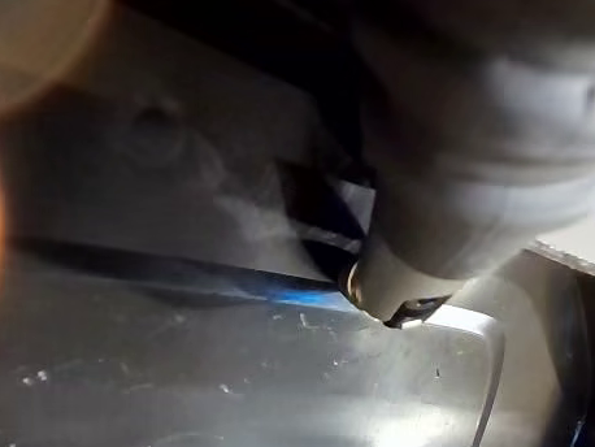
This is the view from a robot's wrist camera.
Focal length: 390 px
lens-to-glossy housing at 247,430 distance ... 15.7 cm.
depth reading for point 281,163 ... 14.8 cm.
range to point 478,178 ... 7.8 cm.
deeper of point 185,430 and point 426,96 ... Point 185,430.
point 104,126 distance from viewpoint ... 13.6 cm.
